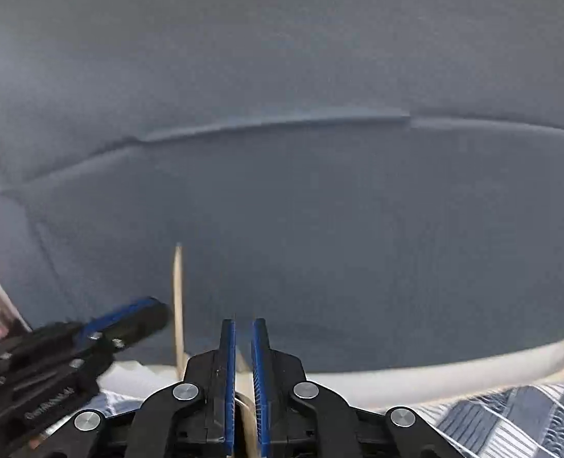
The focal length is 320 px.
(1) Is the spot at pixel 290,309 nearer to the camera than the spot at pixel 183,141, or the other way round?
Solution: the spot at pixel 183,141
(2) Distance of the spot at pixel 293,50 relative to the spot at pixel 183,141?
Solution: 110 millimeters
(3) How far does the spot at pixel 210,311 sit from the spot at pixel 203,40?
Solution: 263 millimeters
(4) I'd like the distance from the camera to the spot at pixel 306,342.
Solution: 341 millimeters
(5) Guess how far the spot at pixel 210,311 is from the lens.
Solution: 326 millimeters
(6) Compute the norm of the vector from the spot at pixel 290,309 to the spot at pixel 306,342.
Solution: 58 millimeters
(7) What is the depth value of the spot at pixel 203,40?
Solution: 194 millimeters
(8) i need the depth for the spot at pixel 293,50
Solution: 196 millimeters
